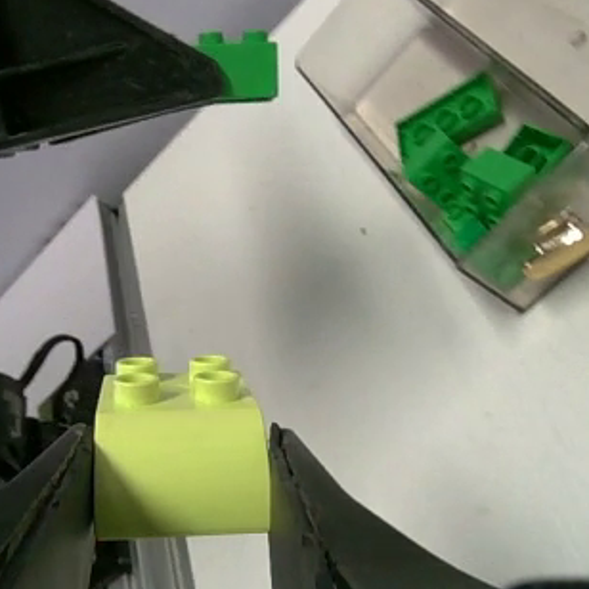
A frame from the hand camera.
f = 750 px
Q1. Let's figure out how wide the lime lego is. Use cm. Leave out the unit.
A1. 3

